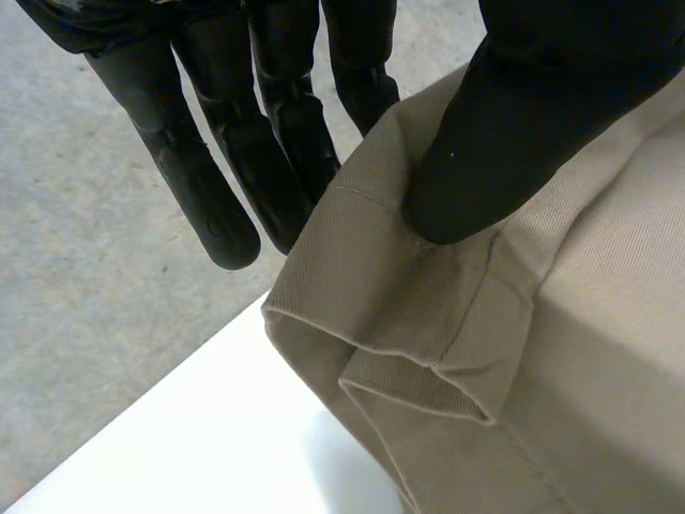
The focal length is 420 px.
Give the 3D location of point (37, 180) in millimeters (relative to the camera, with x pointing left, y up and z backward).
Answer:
(320, 84, -435)

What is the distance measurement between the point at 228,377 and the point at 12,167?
0.31 metres

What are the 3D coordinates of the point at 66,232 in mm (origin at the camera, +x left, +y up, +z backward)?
(299, 30, -450)

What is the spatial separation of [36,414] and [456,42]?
0.72 metres

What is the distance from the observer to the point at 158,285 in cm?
49.1

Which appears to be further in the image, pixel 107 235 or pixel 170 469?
pixel 107 235

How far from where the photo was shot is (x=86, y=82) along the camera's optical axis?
1.452 feet

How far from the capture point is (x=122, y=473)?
1.266 feet

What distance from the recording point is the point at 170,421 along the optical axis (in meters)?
0.41

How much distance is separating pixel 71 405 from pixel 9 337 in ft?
0.32

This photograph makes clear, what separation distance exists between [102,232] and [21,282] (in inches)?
3.65

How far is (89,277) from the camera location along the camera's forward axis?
463 millimetres

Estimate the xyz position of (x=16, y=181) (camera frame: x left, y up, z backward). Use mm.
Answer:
(337, 81, -429)

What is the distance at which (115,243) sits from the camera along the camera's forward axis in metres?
0.47

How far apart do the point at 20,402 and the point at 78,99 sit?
0.33 m

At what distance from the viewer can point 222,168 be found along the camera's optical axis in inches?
19.87

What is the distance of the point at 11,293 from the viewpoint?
43.7 cm

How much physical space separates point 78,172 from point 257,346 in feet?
0.88

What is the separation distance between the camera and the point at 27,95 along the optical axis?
42.5 centimetres

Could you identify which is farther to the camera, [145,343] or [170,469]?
[145,343]
